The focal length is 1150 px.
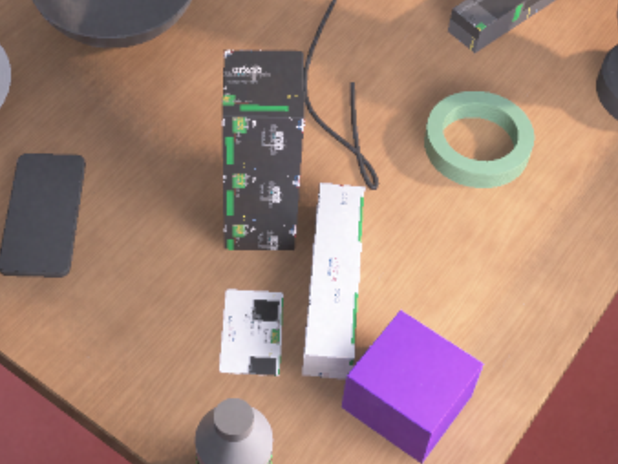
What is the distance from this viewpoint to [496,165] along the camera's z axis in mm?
1152

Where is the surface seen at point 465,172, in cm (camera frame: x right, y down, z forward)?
(15.4, -5.9, 114.9)

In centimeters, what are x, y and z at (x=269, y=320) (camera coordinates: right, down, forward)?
(-3.7, 8.1, 106.7)

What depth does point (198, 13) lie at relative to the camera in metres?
1.281

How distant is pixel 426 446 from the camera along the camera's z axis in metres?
0.968

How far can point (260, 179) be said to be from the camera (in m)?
1.014

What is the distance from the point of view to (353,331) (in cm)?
102.0

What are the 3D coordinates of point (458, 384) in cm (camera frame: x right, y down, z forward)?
(12.3, 12.6, 97.2)

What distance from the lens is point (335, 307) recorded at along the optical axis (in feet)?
3.387

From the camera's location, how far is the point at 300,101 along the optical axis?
953 mm

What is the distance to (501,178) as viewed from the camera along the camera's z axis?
1156 millimetres

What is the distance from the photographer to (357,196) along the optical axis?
110.1cm
